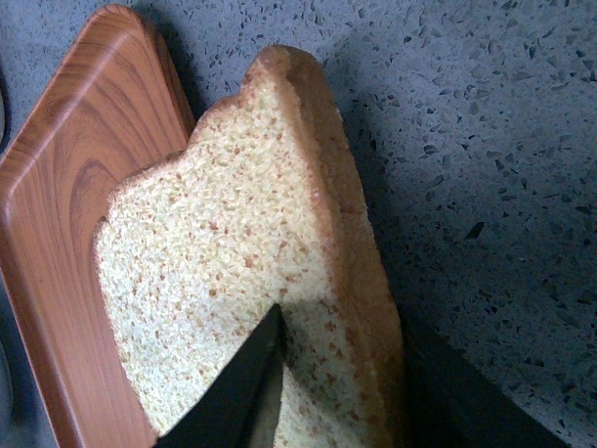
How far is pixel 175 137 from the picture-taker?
0.511ft

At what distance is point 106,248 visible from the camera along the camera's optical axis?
15.3 cm

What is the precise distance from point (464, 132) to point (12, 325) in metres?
0.357

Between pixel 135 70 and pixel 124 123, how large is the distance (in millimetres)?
24

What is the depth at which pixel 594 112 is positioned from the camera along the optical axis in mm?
82

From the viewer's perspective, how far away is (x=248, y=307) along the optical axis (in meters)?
0.101

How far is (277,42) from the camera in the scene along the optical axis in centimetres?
12.6

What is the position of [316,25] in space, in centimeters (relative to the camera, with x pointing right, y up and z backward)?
(0.5, 5.9, -11.7)

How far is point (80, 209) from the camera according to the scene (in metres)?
0.210

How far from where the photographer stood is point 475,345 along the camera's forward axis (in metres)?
0.103

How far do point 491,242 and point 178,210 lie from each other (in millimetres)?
86

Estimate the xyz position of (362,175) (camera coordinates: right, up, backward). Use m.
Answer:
(0.019, 0.014, -0.115)

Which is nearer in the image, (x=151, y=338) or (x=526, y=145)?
(x=526, y=145)

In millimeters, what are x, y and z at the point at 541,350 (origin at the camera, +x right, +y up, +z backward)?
(60, -31, -94)

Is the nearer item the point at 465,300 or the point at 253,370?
the point at 253,370

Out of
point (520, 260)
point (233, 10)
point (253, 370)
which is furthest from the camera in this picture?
point (233, 10)

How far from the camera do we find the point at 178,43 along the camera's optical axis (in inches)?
5.98

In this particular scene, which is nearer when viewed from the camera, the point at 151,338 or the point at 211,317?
the point at 211,317

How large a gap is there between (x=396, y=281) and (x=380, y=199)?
0.024 metres

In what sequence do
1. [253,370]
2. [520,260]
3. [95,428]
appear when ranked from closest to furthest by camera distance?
[253,370] < [520,260] < [95,428]

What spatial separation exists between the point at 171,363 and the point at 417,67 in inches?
4.78

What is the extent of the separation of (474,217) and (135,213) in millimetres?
105

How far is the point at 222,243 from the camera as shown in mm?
103
